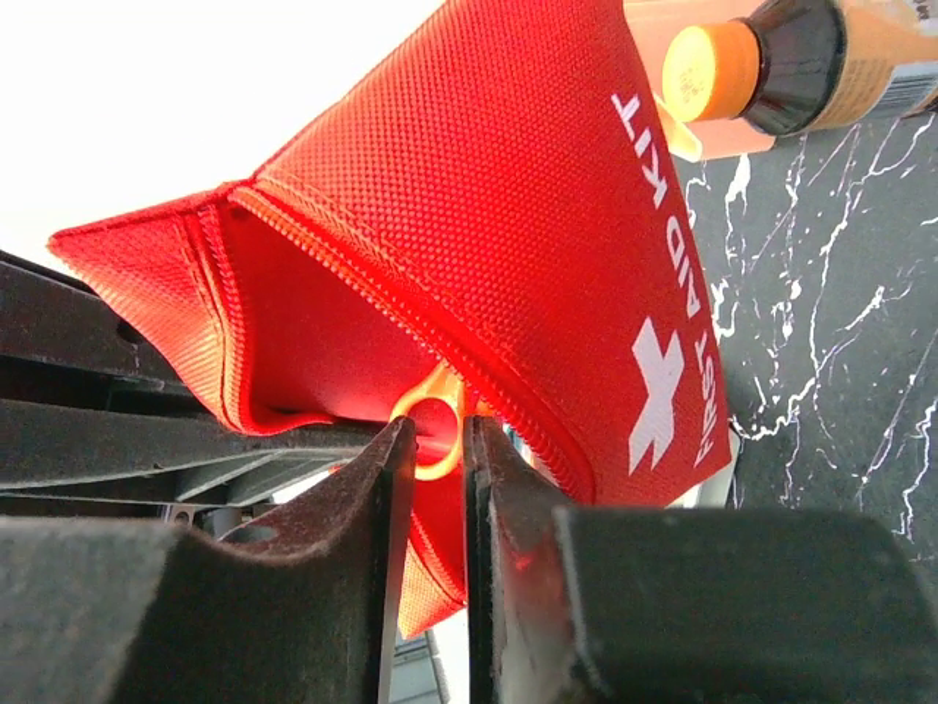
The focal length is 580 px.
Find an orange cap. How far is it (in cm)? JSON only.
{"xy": [711, 62], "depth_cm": 17.3}
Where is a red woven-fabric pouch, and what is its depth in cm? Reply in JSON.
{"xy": [477, 213], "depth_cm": 9.7}
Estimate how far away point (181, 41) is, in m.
0.550
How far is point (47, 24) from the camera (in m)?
0.518
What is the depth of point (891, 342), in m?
0.241
